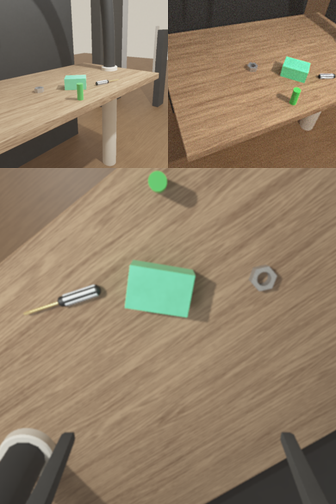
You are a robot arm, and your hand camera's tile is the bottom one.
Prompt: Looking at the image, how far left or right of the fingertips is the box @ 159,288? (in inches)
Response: 1 inch left

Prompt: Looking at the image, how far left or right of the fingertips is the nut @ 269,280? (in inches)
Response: 5 inches right

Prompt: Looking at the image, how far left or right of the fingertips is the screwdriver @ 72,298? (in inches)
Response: 6 inches left

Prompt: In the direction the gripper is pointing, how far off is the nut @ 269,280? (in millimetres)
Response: ~339 millimetres

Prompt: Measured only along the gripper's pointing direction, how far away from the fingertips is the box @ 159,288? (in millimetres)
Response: ~297 millimetres

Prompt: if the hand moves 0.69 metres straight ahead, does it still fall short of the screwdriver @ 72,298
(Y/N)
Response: N

